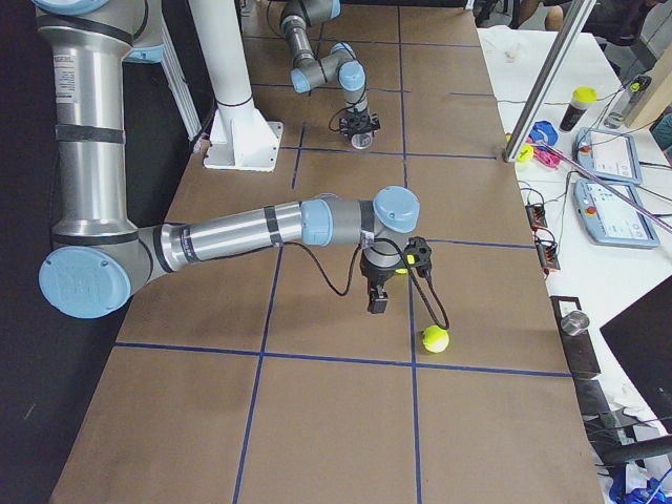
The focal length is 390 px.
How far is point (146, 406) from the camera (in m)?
0.948
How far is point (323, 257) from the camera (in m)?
1.192
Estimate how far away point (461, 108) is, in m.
1.626
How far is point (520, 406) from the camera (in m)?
0.944
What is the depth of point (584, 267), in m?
1.299
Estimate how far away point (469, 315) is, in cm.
108.5
